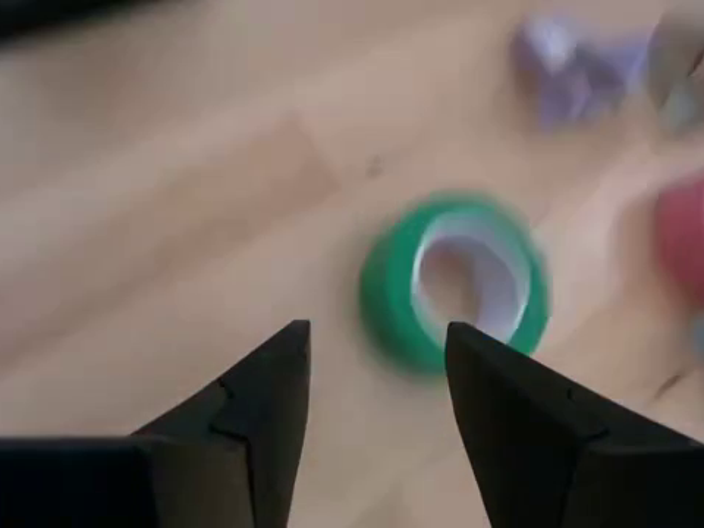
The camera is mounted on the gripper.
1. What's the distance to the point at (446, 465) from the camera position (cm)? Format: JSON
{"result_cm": 16.3}
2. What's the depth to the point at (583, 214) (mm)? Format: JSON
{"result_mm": 209}
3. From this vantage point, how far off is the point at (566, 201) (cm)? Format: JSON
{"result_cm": 20.8}
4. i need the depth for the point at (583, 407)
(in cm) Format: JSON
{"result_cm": 6.7}
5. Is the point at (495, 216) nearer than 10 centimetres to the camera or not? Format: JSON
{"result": false}
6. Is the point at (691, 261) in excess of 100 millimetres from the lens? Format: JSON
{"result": true}
